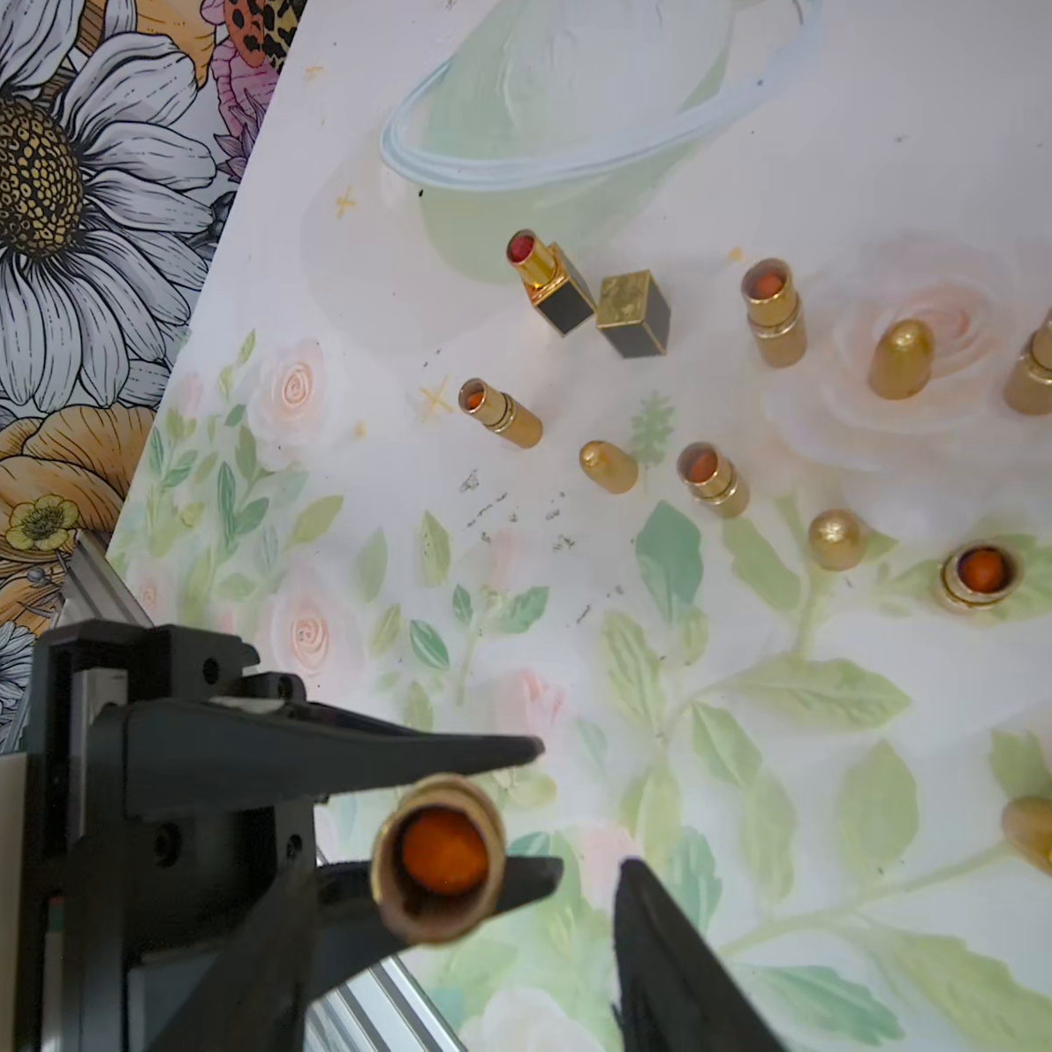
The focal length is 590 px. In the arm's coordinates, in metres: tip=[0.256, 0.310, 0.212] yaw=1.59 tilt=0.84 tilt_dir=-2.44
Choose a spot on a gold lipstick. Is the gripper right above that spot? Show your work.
Gold lipstick: pixel (444, 851)
Where the gripper would land: (732, 734)
Error right in the picture ≈ 0.007 m, after correcting for the viewing angle (in raw pixels, the point is left of the landing spot)
Error up in the picture ≈ 0.010 m, after correcting for the viewing angle (in raw pixels, the point is below the landing spot)
Picture right, in the arm's axes = (cos(yaw), sin(yaw)) = (cos(1.59), sin(1.59)) = (-0.019, 1.000)
Picture up, in the arm's axes = (-sin(yaw), cos(yaw)) = (-1.000, -0.019)
Move = error right * picture right + error up * picture up = 0.007 * (-0.019, 1.000) + 0.010 * (-1.000, -0.019) = (-0.010, 0.007) m
Goal = tip + move = (0.256, 0.310) + (-0.010, 0.007) = (0.246, 0.317) m
Length of the move = sqrt((-0.010)^2 + 0.007^2) = 0.012 m
Lined up (within 0.02 m)? 0.012 < 0.02, so yes
